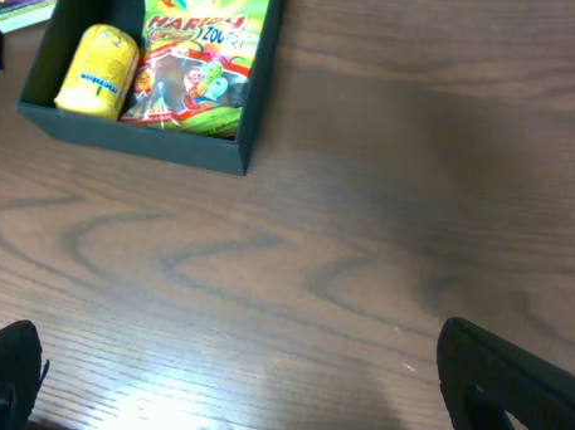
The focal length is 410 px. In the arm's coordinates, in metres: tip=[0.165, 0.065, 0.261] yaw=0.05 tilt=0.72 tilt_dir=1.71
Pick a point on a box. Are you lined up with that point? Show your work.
Box: at (101, 0)
Spot straight below the gripper: (259, 330)
Error right in the image ≈ -0.162 m
Error up in the image ≈ 0.337 m
Image right, in the arm's axes = (cos(yaw), sin(yaw)) = (cos(0.05), sin(0.05)) = (0.999, 0.050)
Image up, in the arm's axes = (-sin(yaw), cos(yaw)) = (-0.050, 0.999)
Move = error right * image right + error up * image up = -0.162 * (0.999, 0.050) + 0.337 * (-0.050, 0.999) = (-0.179, 0.329) m
Target = tip + move = (0.165, 0.065) + (-0.179, 0.329) = (-0.014, 0.394) m
Distance to move = sqrt((-0.179)^2 + 0.329^2) = 0.375 m
Lined up (within 0.02 m)? 0.375 >= 0.02, so no
